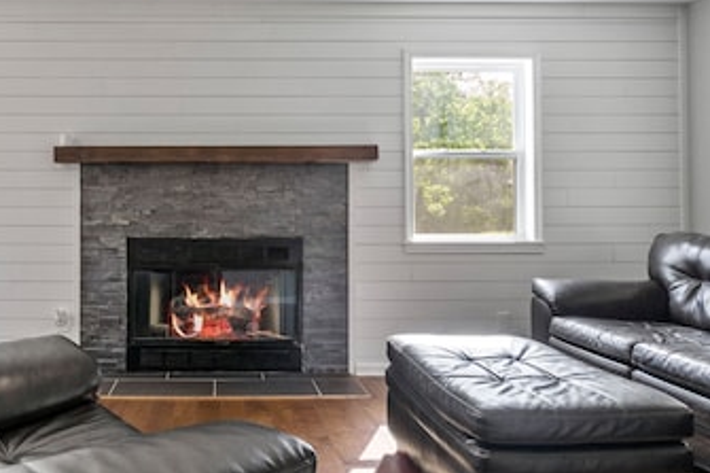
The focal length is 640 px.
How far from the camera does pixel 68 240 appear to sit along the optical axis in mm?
3934

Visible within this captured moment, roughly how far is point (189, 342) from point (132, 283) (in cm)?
54

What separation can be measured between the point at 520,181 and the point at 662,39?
1.33m

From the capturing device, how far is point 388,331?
14.3 ft

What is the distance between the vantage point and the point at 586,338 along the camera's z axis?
11.6ft

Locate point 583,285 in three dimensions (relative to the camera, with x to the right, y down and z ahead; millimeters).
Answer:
(1233, 255, 3865)

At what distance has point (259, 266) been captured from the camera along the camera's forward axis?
13.7 feet

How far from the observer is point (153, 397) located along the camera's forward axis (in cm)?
355

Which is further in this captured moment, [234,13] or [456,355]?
[234,13]

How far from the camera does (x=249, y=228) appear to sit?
13.5ft

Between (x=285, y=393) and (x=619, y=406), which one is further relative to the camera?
(x=285, y=393)

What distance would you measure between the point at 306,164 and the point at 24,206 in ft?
6.17

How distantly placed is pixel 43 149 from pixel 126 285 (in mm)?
1050

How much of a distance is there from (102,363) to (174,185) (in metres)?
1.24

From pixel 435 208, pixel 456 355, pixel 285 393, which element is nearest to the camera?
pixel 456 355

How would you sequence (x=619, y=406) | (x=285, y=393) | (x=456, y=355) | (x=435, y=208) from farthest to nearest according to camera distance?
(x=435, y=208), (x=285, y=393), (x=456, y=355), (x=619, y=406)

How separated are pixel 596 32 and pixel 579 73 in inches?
11.7

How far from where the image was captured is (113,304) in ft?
13.1

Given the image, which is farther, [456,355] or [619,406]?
[456,355]

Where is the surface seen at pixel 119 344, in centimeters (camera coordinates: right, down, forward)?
(-153, 70, 400)

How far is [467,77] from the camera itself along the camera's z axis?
4510 millimetres

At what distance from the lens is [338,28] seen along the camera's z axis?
4.20 metres

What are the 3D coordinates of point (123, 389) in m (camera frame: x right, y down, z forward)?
(-1.37, 0.90, 3.66)
